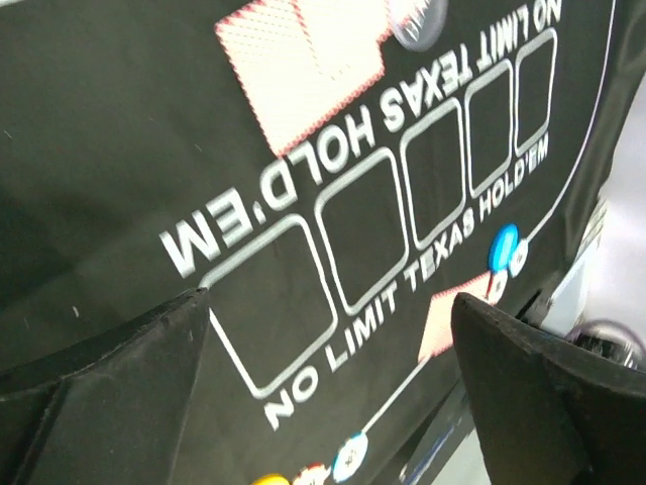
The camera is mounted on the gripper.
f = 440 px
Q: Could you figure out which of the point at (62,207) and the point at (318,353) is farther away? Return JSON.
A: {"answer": "point at (318,353)"}
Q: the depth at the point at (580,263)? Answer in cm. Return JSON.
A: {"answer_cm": 68}
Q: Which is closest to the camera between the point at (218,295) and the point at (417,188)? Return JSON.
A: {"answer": "point at (218,295)"}
